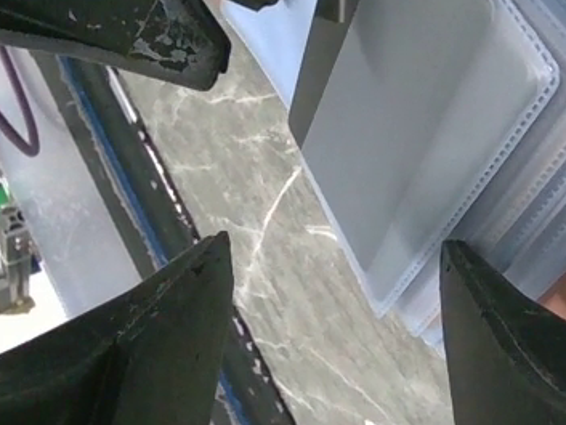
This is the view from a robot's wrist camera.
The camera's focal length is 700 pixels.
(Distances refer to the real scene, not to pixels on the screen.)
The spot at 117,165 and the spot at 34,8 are 27.7 centimeters apart.
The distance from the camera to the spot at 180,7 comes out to 13.9 centimeters.
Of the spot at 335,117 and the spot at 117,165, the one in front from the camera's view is the spot at 335,117.
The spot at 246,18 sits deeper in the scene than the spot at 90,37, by 6.5 centimeters.
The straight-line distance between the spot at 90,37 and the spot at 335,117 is 6.2 centimeters.
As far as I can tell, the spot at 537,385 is 7.0 centimeters from the camera.
